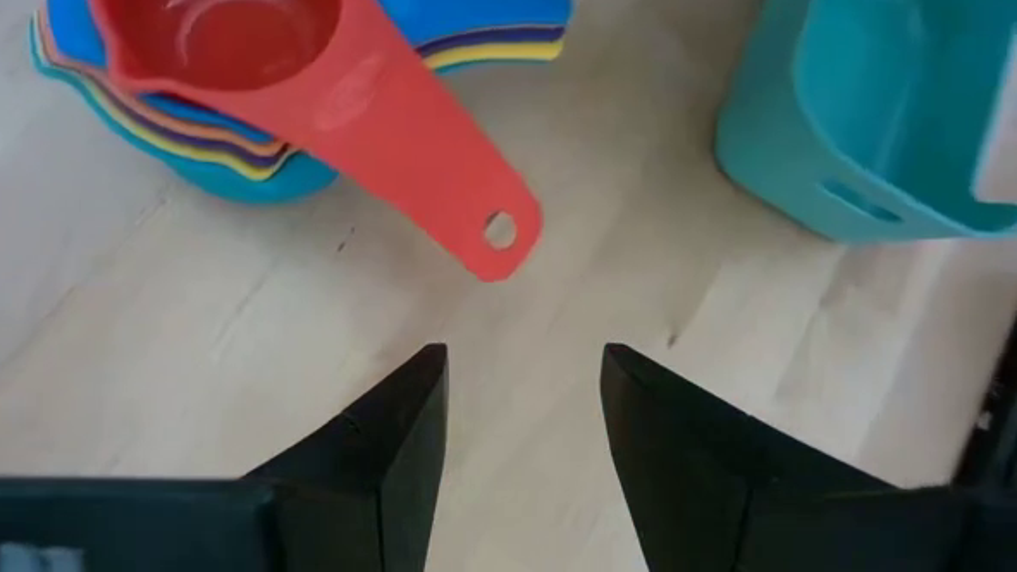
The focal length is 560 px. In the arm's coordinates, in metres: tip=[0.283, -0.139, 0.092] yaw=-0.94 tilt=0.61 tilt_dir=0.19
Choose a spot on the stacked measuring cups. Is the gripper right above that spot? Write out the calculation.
Stacked measuring cups: at (245, 73)
Spot straight below the gripper: (425, 371)
Gap right in the picture ~ -0.060 m
Gap up in the picture ~ 0.080 m
Picture right, in the arm's axes = (cos(yaw), sin(yaw)) = (cos(-0.94), sin(-0.94)) = (0.590, -0.808)
Picture up, in the arm's axes = (-sin(yaw), cos(yaw)) = (0.808, 0.590)
Move = gap right * picture right + gap up * picture up = -0.060 * (0.590, -0.808) + 0.080 * (0.808, 0.590) = (0.029, 0.096) m
New position = tip + move = (0.283, -0.139) + (0.029, 0.096) = (0.312, -0.043) m
Length of the move = sqrt(0.029**2 + 0.096**2) = 0.100 m
Lined up (within 0.02 m)? 0.100 >= 0.02, so no
